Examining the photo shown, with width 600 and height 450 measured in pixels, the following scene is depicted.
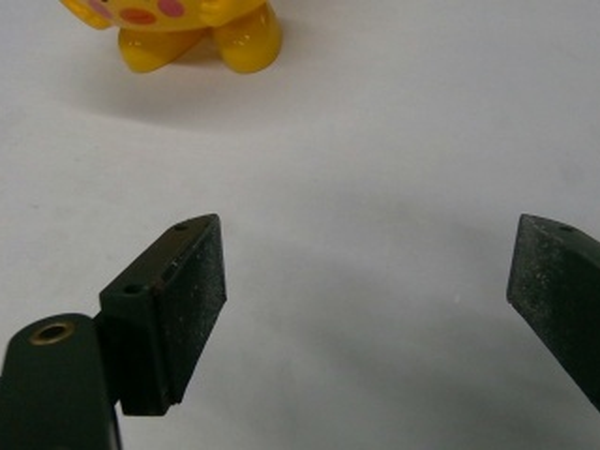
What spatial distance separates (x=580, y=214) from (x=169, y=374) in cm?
12.6

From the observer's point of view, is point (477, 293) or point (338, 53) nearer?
point (477, 293)

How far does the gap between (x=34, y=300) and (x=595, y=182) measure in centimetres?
20.5

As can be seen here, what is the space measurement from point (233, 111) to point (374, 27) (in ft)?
0.258

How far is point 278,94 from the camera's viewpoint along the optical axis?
7.29 inches

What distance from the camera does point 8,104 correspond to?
0.780ft

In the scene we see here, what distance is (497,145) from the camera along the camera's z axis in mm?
143

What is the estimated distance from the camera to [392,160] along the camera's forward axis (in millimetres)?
151

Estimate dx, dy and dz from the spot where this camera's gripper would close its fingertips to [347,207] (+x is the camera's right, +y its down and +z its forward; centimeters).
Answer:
(-0.1, -1.3, 3.5)

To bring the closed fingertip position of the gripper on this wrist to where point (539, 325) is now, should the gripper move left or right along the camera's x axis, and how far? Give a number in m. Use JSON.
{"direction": "right", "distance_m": 0.034}

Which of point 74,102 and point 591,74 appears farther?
point 74,102

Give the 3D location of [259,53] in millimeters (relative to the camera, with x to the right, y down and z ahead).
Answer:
(-18, -80, 193)

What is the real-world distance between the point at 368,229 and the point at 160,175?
0.094 metres

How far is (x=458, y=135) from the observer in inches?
5.87

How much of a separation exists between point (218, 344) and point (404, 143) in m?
0.098

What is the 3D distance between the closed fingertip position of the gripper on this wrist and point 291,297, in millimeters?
35

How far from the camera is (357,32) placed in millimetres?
193

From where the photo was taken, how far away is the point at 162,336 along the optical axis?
7.2cm

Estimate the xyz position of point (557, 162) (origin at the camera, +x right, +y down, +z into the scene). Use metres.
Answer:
(0.089, -0.022, 0.133)

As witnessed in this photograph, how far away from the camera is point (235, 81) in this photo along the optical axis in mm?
197

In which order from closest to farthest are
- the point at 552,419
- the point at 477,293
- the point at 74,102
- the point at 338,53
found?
1. the point at 552,419
2. the point at 477,293
3. the point at 338,53
4. the point at 74,102

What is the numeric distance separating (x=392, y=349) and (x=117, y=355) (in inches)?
3.00

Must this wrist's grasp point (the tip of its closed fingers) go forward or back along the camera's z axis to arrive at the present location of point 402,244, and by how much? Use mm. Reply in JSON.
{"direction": "forward", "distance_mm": 22}

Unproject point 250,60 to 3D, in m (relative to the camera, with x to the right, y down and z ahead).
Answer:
(-0.023, -0.077, 0.194)

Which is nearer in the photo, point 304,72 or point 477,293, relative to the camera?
point 477,293

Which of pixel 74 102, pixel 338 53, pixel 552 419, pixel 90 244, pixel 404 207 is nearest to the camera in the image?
pixel 552 419

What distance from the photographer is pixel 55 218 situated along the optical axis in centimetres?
18.2
